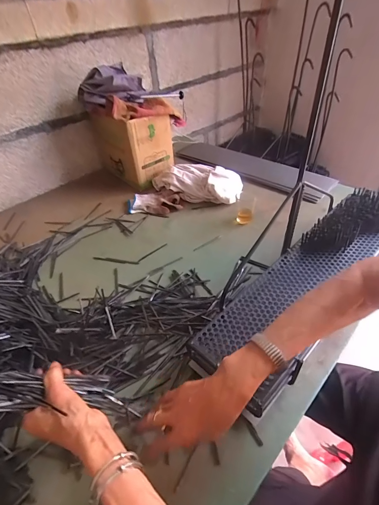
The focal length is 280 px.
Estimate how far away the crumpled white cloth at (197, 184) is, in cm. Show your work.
Edge pixels: (152, 181), (243, 185)
Real span: about 30.5 cm
Span in pixels = sqrt((243 - 152)^2 + (185 - 181)^2) = 91 px
Distance = focal length * real span / span in pixels = 280 * 30.5 / 91 = 93.8 cm
